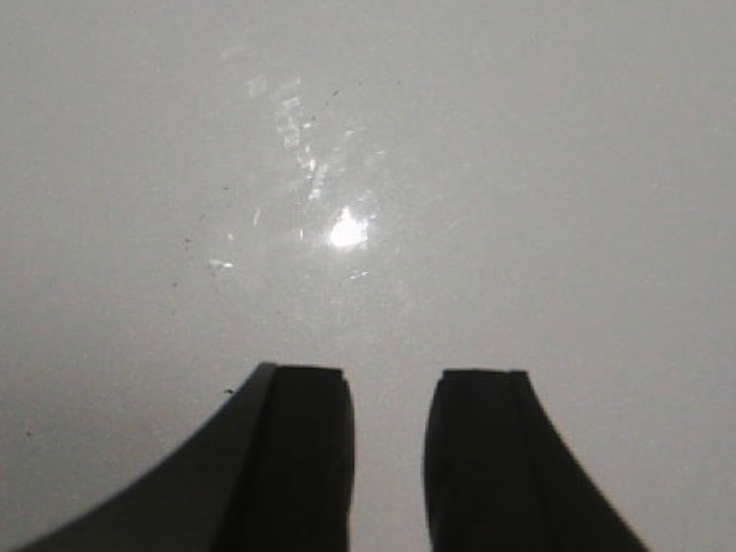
Q1. From this vantage point, how far off is the spot at (233, 128)?
A1. around 36.5 cm

Q2. From this vantage point, how far off is the spot at (59, 470)?
A2. around 29.6 cm

Q3. From this vantage point, how far off is the spot at (16, 421)?
A3. around 30.6 cm

Q4. From this vantage point, how far off is the spot at (452, 136)?
A4. around 35.7 cm

Q5. From this vantage point, how far off is the spot at (5, 198)?
A5. around 35.2 cm

Q6. From this vantage point, how far off is the spot at (13, 400)?
A6. around 30.9 cm

